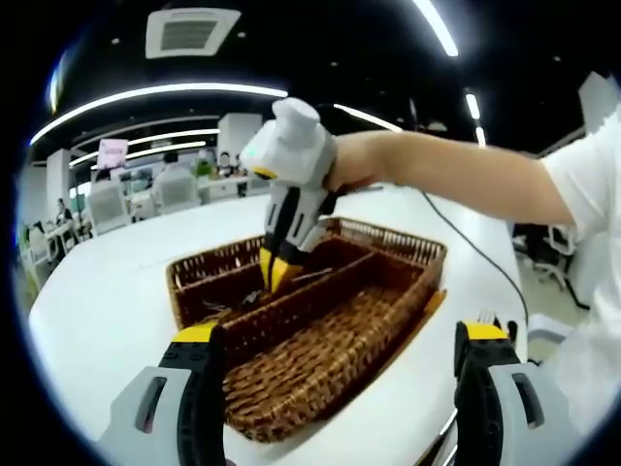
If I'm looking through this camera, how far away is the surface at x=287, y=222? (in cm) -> It's 22.0 cm away.
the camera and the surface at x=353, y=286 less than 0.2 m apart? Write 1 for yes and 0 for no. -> 0
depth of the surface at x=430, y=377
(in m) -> I'd say 0.138 m.
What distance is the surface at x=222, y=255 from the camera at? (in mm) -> Depth: 302 mm.
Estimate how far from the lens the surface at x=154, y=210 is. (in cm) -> Looks like 149.1 cm.
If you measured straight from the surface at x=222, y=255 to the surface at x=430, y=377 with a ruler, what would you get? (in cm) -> I get 32.7 cm.
